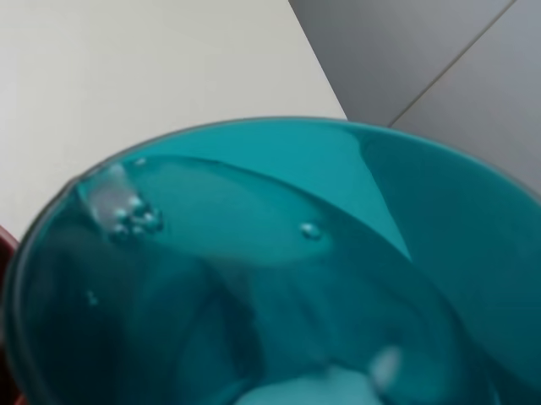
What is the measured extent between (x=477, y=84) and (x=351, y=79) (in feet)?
0.458

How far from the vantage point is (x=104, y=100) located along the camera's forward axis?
0.298 meters

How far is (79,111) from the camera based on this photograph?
284mm

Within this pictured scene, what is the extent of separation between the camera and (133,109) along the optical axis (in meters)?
0.306

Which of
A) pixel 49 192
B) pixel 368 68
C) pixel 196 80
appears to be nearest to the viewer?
pixel 49 192

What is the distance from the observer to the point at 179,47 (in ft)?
1.181

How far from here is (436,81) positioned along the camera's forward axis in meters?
0.470

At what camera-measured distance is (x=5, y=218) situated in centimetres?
22.8

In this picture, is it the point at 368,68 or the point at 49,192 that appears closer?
the point at 49,192

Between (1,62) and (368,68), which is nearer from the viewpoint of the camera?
(1,62)

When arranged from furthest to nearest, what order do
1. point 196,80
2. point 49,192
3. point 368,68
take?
point 368,68, point 196,80, point 49,192

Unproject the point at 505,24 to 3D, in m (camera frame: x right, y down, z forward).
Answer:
(0.182, -0.141, 0.407)

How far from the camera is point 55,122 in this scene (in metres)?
0.272

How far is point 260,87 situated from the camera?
0.384 m

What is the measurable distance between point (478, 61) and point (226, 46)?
8.34 inches

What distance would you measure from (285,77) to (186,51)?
8.4 cm

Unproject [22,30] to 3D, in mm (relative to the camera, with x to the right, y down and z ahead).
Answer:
(-141, -98, 294)

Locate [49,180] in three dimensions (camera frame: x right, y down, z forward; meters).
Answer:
(-0.108, -0.011, 0.251)

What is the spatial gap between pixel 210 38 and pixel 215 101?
0.211ft

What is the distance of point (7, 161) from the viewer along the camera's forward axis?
0.245 m

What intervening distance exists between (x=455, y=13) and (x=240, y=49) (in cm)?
18.6

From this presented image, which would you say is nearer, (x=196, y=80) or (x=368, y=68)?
(x=196, y=80)

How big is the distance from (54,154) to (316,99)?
0.218m
